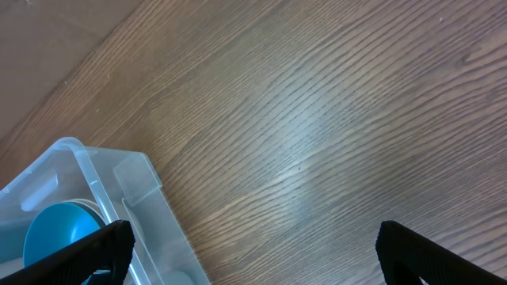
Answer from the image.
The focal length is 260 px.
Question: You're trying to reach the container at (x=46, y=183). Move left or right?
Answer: left

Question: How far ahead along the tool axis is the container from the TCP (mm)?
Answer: 234

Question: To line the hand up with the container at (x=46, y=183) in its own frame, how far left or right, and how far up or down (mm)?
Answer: 296 left and 135 down

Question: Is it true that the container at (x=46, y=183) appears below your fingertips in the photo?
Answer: no

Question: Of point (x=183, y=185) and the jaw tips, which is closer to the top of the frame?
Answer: point (x=183, y=185)

